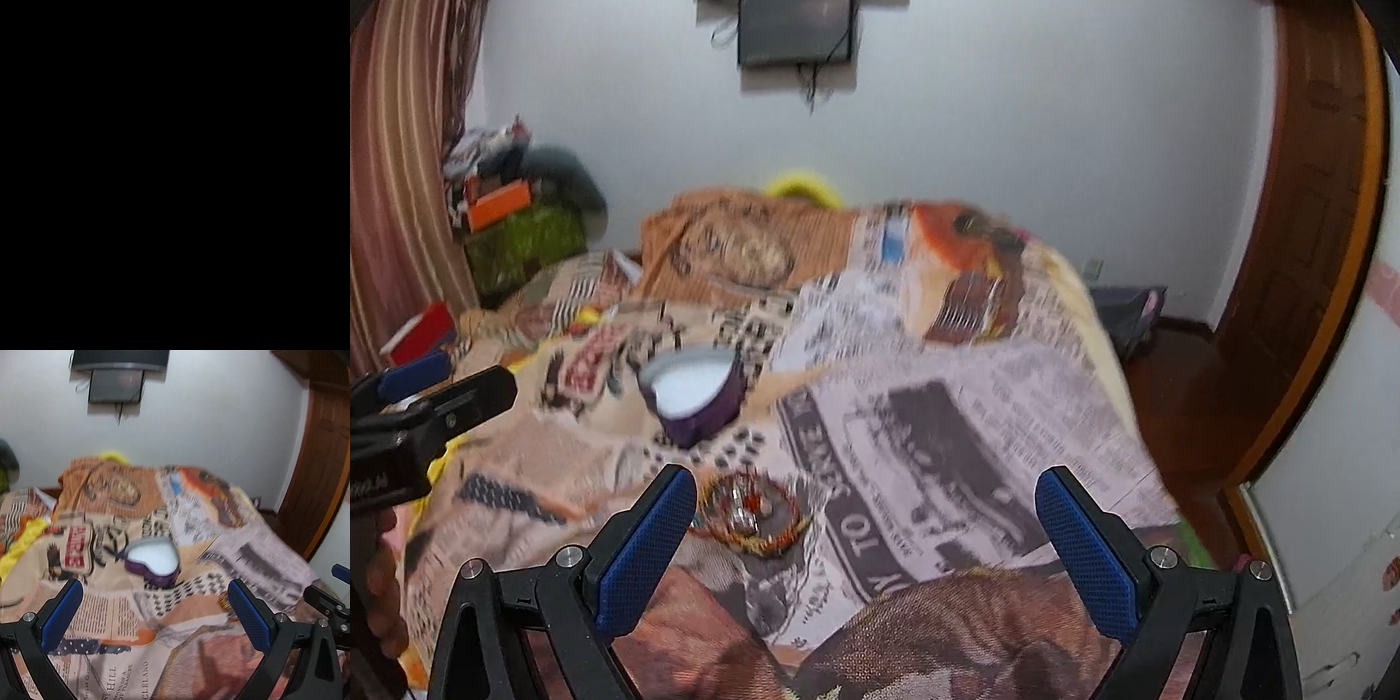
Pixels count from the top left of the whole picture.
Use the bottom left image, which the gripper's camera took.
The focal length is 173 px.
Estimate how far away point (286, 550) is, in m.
0.352
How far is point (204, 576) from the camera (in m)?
0.254
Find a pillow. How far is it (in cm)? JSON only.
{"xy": [104, 488], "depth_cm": 55.5}
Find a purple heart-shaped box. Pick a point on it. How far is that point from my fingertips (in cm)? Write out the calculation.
Where the fingertips would meet: pixel (154, 576), depth ~ 13.1 cm
Purple heart-shaped box: pixel (153, 561), depth ~ 29.4 cm
Forward = object depth - fingertip depth = 29.4 - 13.1 = 16.3 cm
Right of the fingertips ~ -0.2 cm
Down from the fingertips ~ 1.7 cm
Total distance = sqrt(forward**2 + right**2 + down**2) = sqrt(16.3**2 + (-0.2)**2 + 1.7**2) = 16.4 cm
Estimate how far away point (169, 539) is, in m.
0.333
